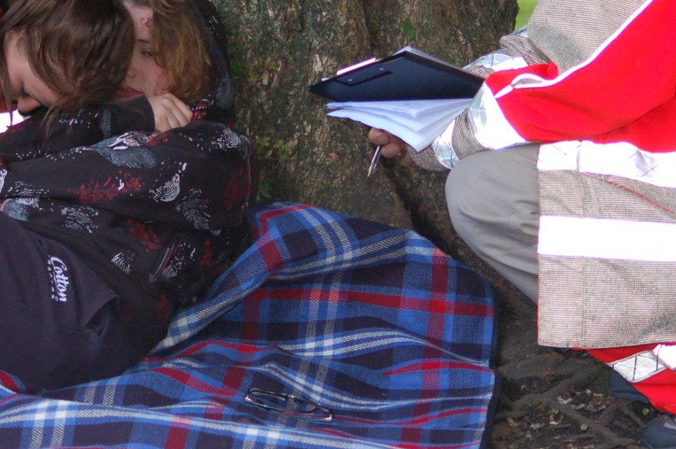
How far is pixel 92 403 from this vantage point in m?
3.00

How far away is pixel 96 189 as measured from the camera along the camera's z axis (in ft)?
10.2

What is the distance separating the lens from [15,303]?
294 cm

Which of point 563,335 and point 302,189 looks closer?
point 563,335

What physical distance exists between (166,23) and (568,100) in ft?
3.67

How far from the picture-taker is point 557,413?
129 inches

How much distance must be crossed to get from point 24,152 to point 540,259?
1238 millimetres

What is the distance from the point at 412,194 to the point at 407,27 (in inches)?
18.4

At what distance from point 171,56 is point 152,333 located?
0.73 metres

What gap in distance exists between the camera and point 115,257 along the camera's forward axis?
308 cm

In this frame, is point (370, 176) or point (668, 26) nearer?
point (668, 26)

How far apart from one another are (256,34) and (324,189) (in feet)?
1.54

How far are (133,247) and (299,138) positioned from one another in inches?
34.5

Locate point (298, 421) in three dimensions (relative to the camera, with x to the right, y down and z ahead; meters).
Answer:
(-0.09, 0.42, 3.04)

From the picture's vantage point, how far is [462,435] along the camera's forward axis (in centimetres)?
300

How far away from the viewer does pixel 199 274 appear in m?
3.28

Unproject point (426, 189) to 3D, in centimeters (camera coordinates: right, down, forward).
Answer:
(25, -10, 395)

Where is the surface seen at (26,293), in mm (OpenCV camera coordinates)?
(-662, 148, 2937)

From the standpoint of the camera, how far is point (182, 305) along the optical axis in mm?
3303

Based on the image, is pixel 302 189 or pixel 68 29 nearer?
pixel 68 29

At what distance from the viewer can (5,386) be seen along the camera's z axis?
2990 millimetres
